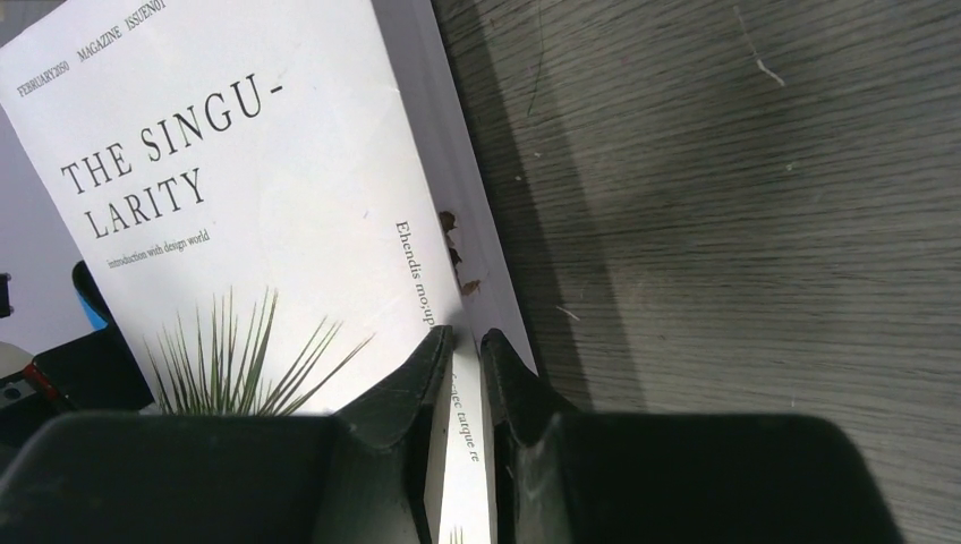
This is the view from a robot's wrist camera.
What's the distance between the gripper's fingertips and the book at pixel x=241, y=130?
a) 10.2 cm
b) 5.2 cm
c) 2.6 cm
d) 20.2 cm
a
